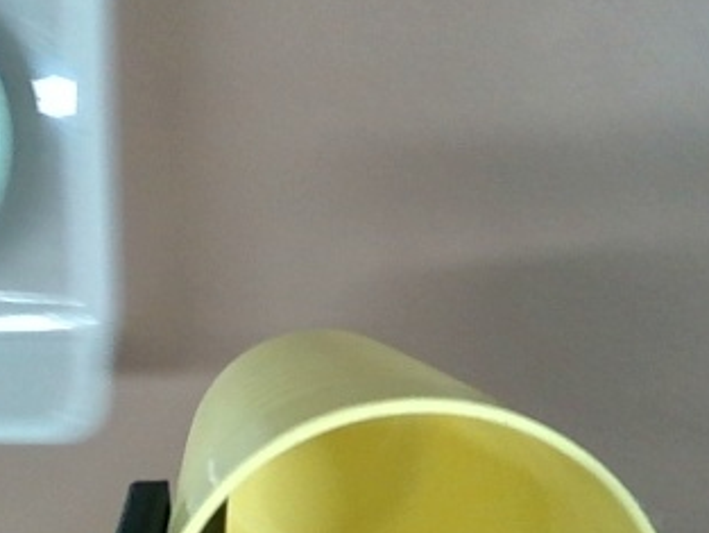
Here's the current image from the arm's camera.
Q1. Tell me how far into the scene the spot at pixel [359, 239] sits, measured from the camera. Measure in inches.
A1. ~14.1 in

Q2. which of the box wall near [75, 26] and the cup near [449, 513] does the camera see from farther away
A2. the box wall

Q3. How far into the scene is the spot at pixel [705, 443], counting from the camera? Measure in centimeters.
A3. ~39.1 cm

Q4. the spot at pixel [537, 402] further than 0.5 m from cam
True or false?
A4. false

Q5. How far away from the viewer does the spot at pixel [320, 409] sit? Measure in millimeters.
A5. ~133 mm

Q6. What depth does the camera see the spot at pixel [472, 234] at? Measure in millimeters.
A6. ~364 mm

